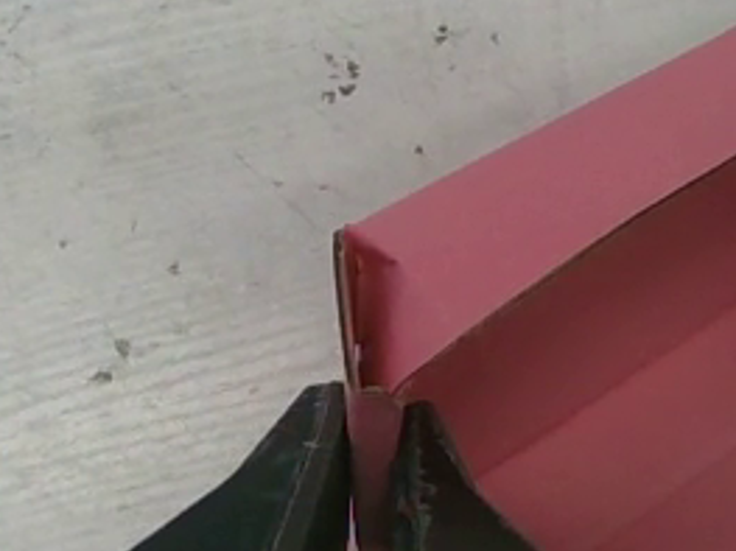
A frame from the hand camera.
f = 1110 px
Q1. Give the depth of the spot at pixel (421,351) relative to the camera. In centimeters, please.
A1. 11.9 centimeters

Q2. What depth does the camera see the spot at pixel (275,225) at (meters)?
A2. 0.235 meters

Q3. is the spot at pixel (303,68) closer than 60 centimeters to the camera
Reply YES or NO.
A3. YES

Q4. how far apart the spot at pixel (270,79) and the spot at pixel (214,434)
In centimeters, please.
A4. 7.8 centimeters

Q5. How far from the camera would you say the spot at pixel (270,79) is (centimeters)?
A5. 24.2 centimeters

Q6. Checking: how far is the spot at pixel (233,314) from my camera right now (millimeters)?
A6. 230 millimeters

